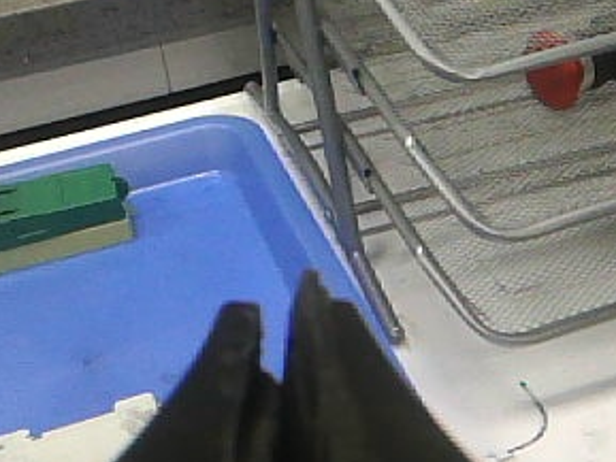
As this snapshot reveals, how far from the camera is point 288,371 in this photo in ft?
0.396

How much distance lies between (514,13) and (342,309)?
0.347m

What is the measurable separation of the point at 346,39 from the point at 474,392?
0.173 metres

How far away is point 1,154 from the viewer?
0.694 meters

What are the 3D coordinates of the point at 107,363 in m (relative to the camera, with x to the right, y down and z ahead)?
(-0.098, 0.064, 0.519)

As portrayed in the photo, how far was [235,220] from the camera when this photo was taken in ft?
1.985

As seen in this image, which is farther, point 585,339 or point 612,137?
point 612,137

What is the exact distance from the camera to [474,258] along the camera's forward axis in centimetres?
55.2

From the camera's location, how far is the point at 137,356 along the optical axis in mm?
521

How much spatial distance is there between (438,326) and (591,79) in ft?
0.458

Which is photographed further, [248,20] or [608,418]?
[248,20]

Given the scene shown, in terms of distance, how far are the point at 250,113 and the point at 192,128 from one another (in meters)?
0.073

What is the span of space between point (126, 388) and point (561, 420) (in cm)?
20.0

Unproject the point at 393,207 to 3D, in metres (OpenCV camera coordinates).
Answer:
(0.039, -0.011, 0.479)

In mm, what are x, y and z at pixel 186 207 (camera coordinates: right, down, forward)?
(-72, -14, 622)

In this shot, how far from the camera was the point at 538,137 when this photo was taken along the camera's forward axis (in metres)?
0.599

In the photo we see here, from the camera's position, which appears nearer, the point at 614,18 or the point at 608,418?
the point at 614,18

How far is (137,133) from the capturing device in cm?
64.3

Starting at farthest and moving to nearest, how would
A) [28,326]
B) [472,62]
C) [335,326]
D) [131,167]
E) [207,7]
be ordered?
[207,7] → [131,167] → [28,326] → [472,62] → [335,326]

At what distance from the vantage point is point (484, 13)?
440mm

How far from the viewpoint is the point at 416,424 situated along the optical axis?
90 millimetres

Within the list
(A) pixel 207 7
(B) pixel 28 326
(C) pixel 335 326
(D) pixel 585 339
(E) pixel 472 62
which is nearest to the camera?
(C) pixel 335 326

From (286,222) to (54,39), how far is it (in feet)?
0.758
